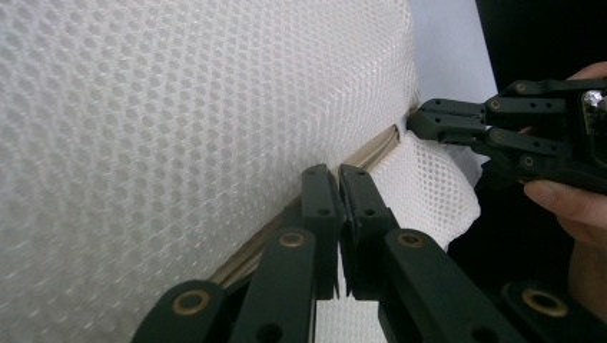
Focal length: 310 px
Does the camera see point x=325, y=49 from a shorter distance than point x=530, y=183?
Yep
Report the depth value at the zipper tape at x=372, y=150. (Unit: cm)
16.6 centimeters
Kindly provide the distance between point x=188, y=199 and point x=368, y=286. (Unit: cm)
5.3 centimeters
